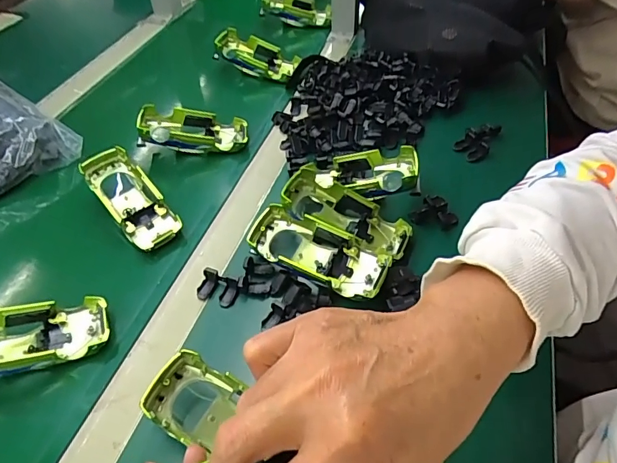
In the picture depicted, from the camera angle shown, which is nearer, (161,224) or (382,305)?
(382,305)

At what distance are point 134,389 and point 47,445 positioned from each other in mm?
76

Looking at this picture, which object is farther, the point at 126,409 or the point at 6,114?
the point at 6,114

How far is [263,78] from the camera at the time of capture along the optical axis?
675 mm

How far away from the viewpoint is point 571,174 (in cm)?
28.0

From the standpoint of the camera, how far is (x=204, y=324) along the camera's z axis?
0.396 m

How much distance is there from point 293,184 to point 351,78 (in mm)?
235

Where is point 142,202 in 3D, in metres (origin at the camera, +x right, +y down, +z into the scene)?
(-0.190, -0.032, 0.499)

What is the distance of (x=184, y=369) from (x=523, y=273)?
9.73 inches

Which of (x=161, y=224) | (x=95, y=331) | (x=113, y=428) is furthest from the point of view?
(x=161, y=224)

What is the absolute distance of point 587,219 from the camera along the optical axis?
26.1 cm

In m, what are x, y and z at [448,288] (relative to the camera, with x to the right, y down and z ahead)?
(0.076, 0.031, 0.237)

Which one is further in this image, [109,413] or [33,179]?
[33,179]

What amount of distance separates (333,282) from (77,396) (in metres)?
0.237

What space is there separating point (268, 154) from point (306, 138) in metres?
0.050

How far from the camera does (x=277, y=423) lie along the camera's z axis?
0.597 ft

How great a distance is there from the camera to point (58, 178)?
0.555 meters

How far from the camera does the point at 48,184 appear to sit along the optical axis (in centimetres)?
55.4

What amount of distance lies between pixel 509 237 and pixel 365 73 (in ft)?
1.360

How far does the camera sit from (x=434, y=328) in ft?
0.700

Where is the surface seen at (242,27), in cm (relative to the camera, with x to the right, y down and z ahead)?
(-17.6, -54.7, 117.2)

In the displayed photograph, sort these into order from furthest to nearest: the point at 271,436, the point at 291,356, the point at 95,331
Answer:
the point at 95,331
the point at 291,356
the point at 271,436

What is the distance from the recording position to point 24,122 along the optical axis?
524mm
